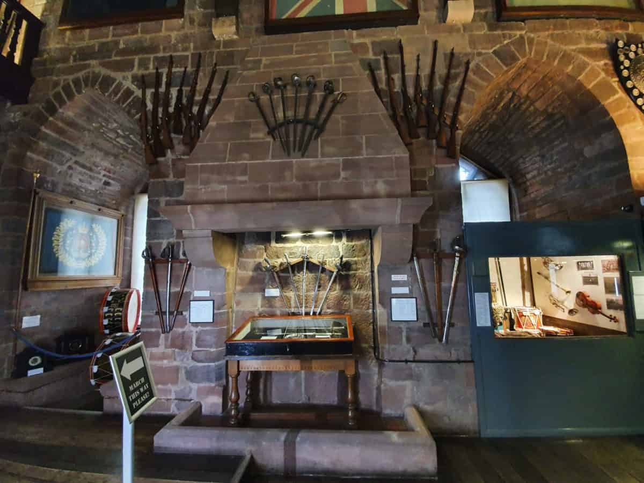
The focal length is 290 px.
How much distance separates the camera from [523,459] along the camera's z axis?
228 cm

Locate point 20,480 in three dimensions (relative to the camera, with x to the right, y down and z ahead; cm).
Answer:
(-212, 168, 201)

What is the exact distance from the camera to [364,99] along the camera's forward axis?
2846 millimetres

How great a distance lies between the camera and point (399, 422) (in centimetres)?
262

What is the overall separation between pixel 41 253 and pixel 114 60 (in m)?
2.51

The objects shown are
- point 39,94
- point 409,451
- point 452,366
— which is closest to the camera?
point 409,451

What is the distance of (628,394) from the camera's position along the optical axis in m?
2.59

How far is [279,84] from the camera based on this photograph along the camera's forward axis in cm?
288

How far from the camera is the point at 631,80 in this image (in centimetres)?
288

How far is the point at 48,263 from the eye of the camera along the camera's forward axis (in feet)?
11.9

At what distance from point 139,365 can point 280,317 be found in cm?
157

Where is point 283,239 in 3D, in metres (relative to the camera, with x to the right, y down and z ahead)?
(-0.45, -0.03, 3.33)

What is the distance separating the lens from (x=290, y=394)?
10.2ft

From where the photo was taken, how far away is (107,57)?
11.0ft

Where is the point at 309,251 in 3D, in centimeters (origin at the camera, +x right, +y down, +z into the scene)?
(-15, 11, 329)

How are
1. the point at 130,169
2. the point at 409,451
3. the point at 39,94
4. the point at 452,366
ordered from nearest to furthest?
the point at 409,451 < the point at 452,366 < the point at 39,94 < the point at 130,169

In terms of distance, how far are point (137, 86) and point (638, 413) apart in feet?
19.7

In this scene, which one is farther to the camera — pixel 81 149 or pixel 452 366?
pixel 81 149

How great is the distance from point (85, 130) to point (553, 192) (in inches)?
241

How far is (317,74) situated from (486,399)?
3560 mm

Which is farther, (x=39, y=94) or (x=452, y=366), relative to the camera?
(x=39, y=94)

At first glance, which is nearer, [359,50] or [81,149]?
[359,50]

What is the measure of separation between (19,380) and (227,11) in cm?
474
